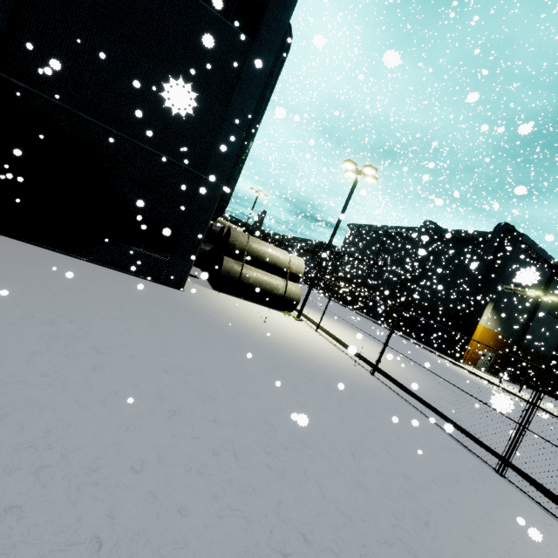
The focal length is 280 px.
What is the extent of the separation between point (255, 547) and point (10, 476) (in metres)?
2.58

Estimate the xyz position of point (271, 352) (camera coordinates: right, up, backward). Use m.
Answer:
(-0.25, -2.49, -9.43)

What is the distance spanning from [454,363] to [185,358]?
32292 millimetres

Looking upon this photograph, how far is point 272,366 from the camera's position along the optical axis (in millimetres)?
8234

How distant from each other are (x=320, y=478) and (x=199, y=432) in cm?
206

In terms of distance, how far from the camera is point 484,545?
177 inches

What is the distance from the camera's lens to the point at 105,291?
865 centimetres

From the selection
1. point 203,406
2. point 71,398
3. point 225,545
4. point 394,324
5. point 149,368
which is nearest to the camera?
point 225,545

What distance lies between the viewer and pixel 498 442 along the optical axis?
9.44m

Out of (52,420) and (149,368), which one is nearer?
(52,420)

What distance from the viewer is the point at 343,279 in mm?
55406

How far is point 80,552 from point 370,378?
10531 mm

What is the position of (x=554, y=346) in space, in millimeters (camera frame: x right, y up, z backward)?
(39283, -9650, -39844)

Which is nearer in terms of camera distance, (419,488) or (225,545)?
(225,545)

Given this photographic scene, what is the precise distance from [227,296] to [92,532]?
1333 cm

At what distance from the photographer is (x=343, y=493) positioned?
434 centimetres

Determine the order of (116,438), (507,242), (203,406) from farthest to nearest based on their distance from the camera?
(507,242) → (203,406) → (116,438)

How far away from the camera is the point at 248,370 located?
7.28 meters

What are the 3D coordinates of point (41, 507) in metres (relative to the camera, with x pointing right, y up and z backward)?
(-2.19, -2.11, -2.57)

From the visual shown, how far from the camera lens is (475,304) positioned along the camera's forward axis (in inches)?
1288

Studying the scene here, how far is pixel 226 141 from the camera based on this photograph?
12.0 metres

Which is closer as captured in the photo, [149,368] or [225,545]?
[225,545]

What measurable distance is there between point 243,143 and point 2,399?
16.1m
